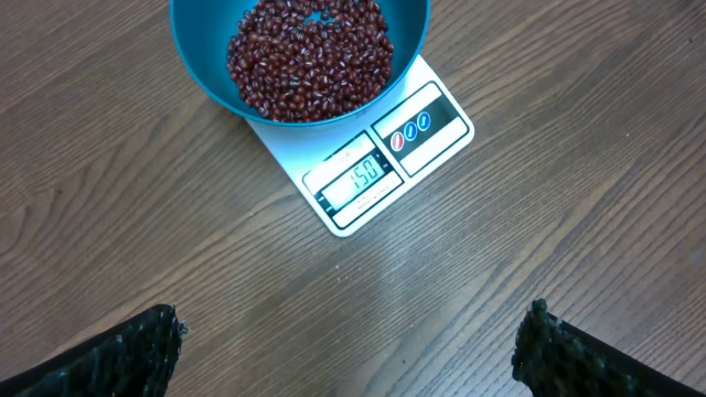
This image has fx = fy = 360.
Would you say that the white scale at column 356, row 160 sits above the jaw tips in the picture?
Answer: yes
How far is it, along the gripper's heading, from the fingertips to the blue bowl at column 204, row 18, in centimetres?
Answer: 21
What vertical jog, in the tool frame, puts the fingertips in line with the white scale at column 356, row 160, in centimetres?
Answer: down: 3
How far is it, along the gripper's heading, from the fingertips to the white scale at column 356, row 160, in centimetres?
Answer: 21
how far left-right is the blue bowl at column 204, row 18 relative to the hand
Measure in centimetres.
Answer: left: 11
